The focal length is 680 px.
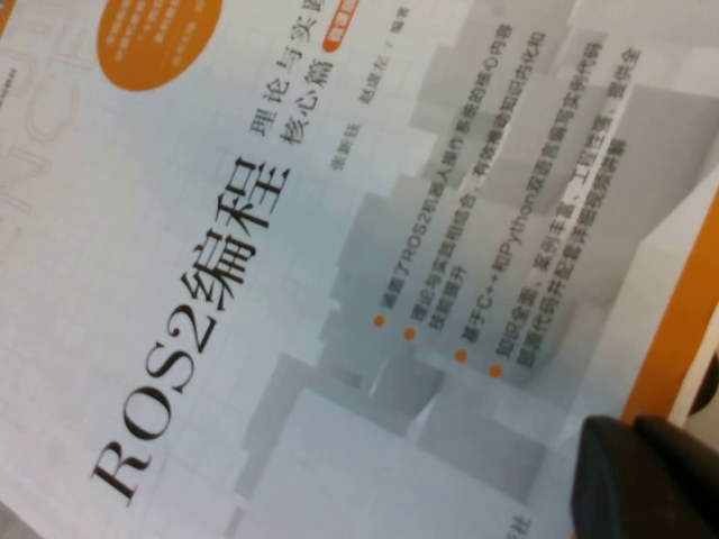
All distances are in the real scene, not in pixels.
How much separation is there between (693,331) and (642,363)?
0.011m

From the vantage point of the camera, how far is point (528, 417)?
143 millimetres

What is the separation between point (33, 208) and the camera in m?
0.211

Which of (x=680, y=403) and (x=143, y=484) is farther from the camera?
(x=143, y=484)

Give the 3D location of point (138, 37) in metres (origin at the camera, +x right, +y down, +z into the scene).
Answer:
(-0.066, -0.075, 0.208)

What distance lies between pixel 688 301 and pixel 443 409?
0.054 metres

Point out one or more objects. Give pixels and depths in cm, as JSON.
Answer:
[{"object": "cover", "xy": [282, 282], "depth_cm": 17.1}]

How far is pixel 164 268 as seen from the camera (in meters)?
0.188

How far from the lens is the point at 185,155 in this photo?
19.1cm

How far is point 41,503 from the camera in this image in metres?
0.189

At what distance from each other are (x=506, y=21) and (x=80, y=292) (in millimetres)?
136

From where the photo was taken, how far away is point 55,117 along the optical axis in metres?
0.215

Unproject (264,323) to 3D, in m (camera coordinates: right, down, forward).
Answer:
(-0.023, 0.010, 0.171)

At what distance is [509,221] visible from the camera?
0.151 m

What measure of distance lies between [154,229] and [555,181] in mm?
109

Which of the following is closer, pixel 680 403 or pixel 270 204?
pixel 680 403

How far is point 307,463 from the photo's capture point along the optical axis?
160 millimetres
